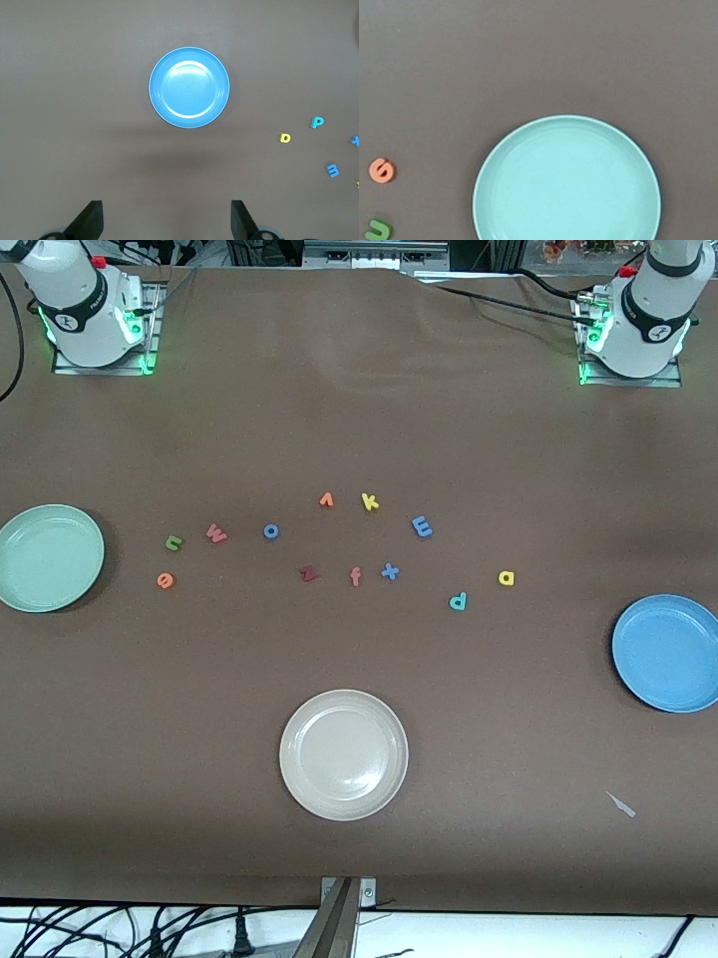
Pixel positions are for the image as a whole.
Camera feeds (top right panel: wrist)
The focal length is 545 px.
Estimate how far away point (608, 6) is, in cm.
56.9
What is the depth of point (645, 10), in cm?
56.9
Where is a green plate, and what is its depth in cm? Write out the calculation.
Location: (567, 205)
Endpoints: (473, 206), (661, 206)
Apparent size = 661 − 473 = 188 px
Physical size ≈ 20.0 cm
Depth = focal length × physical size ÷ apparent size = 545 × 20.0 ÷ 188 = 58.0 cm
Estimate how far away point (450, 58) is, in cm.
57.9
